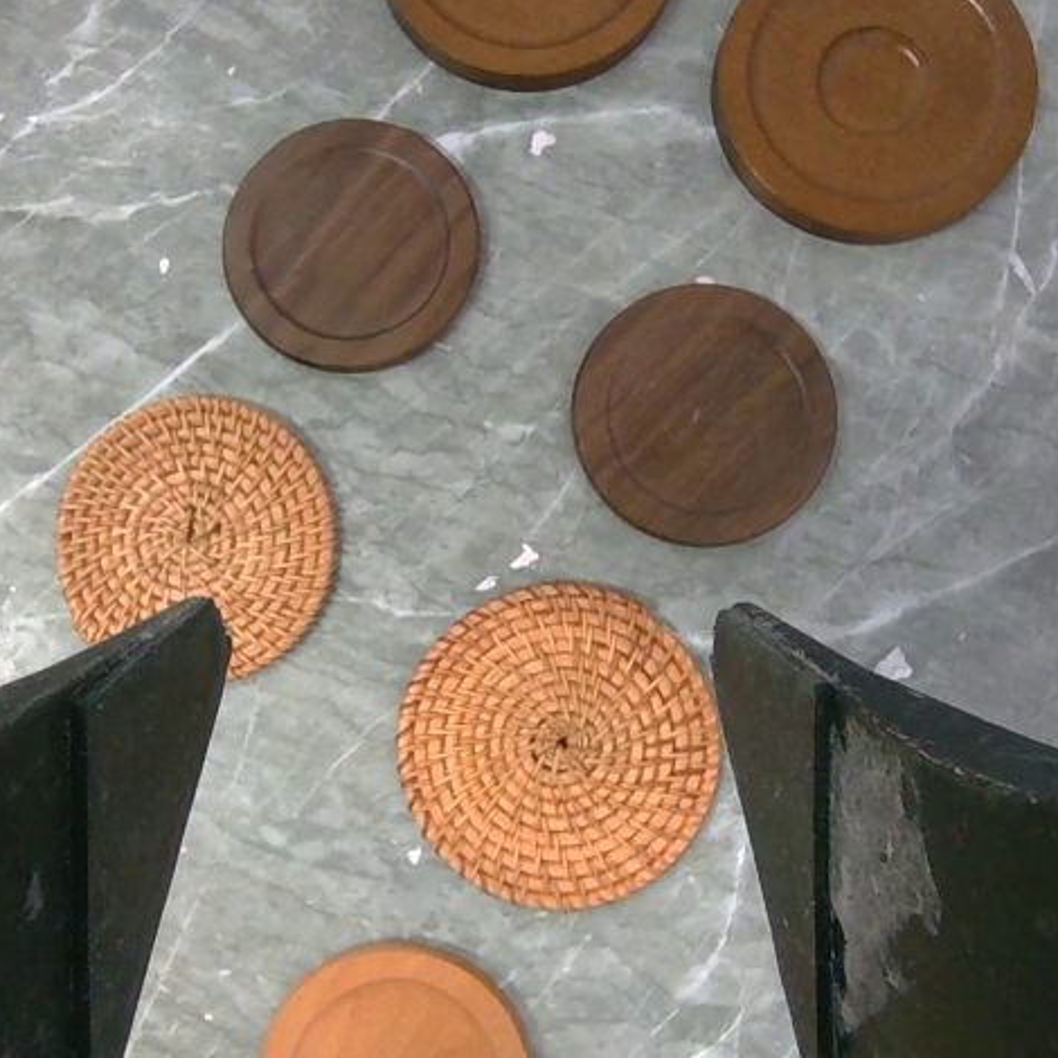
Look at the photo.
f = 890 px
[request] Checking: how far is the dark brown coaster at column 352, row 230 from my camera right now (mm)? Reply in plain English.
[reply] The distance between the lens and the dark brown coaster at column 352, row 230 is 307 millimeters.
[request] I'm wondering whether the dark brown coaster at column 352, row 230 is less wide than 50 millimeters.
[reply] no
